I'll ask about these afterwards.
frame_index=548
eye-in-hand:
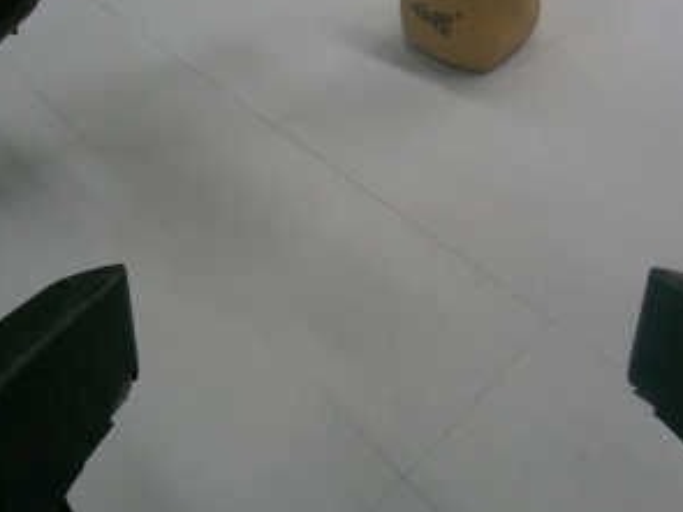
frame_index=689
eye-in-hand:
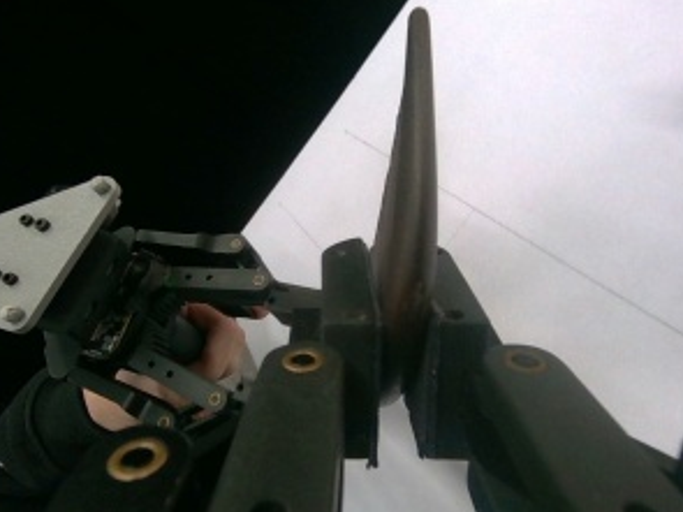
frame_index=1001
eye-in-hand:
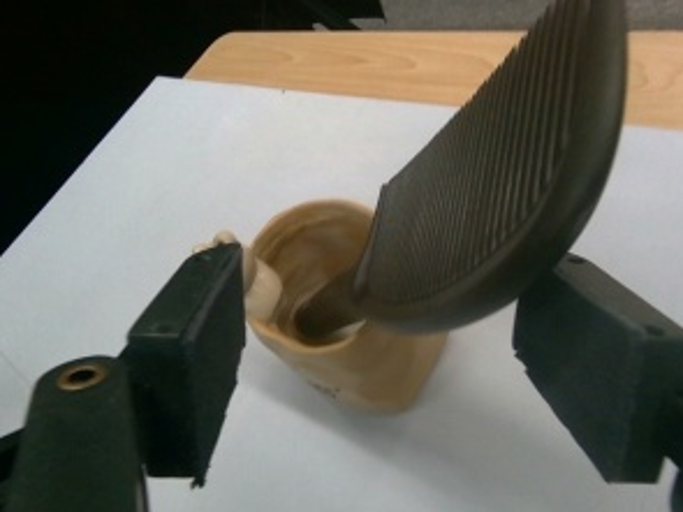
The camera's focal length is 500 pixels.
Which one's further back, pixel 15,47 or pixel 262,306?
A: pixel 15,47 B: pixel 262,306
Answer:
A
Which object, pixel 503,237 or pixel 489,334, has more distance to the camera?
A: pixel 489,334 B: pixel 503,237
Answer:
A
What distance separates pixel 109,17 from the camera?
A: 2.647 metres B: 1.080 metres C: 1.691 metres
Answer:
B
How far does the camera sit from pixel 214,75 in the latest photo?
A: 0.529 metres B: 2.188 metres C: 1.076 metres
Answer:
A
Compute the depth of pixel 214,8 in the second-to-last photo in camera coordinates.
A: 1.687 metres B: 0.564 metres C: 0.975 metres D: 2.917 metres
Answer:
C
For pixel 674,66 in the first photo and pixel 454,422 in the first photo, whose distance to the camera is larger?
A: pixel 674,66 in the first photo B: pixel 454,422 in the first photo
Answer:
A
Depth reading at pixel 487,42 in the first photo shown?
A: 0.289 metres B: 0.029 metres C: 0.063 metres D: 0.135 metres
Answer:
A
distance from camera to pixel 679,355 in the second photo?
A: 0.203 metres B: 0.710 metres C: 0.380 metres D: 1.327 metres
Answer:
A
